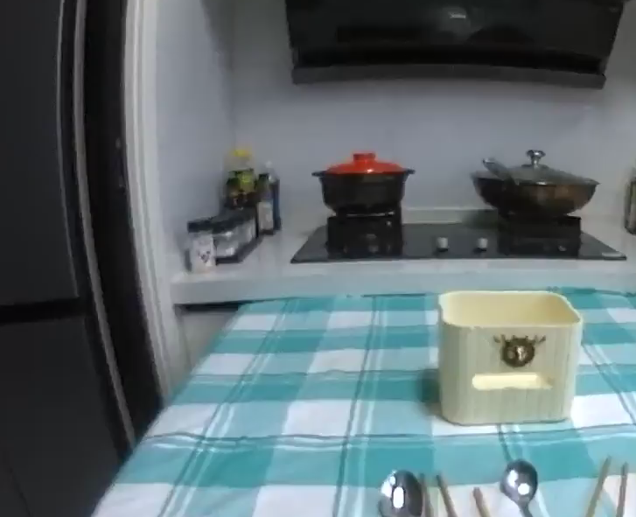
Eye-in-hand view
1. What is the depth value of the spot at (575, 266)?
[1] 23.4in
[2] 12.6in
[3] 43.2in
[3]
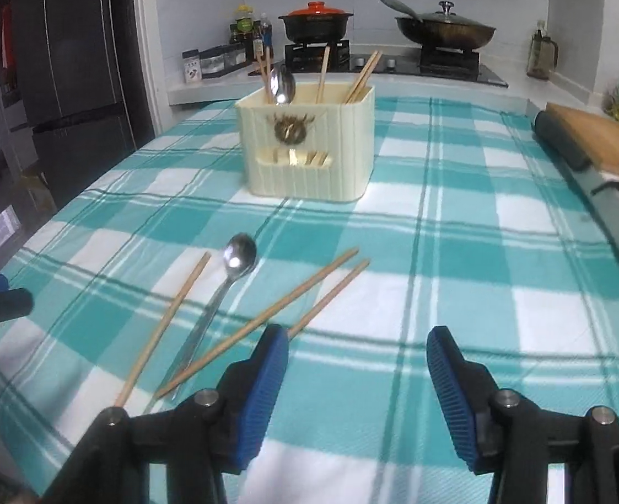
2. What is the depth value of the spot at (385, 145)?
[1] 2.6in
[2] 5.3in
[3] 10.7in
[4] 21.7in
[4]
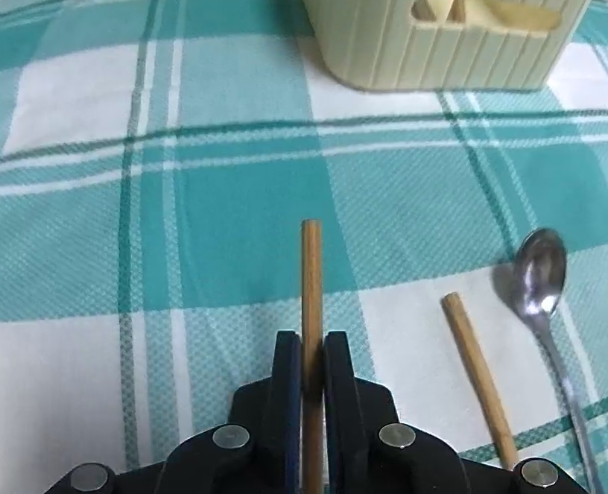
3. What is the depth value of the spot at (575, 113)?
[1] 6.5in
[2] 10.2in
[2]
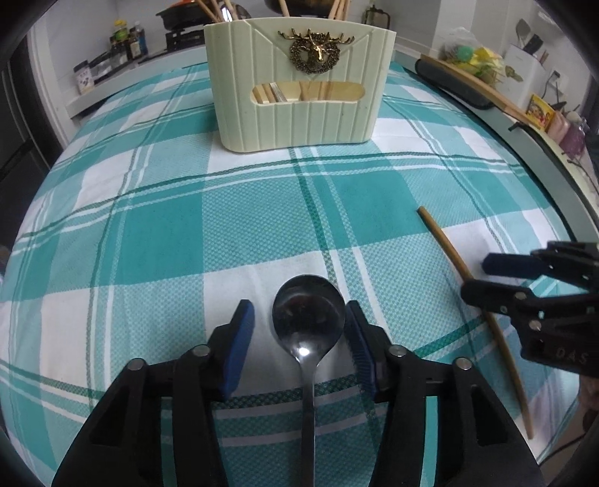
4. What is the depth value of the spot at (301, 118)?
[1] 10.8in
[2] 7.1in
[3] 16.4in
[2]
